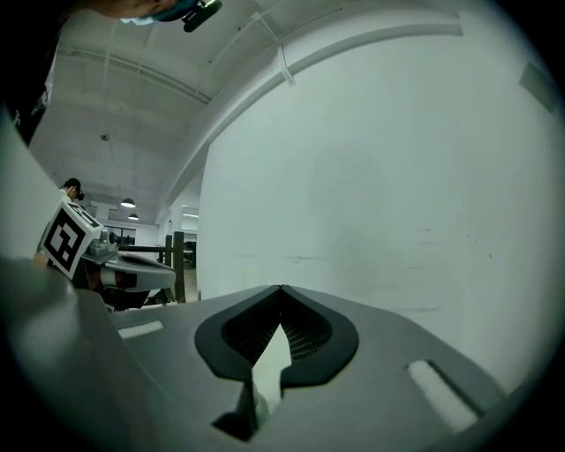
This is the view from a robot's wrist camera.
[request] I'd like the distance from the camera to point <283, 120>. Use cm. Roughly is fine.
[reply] It's about 51 cm away.
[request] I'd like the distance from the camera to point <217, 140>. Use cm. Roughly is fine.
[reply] It's about 96 cm away.
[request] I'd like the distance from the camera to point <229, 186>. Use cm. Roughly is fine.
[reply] It's about 70 cm away.
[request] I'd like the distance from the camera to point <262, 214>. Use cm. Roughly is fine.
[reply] It's about 52 cm away.
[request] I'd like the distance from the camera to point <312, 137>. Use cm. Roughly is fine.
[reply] It's about 41 cm away.
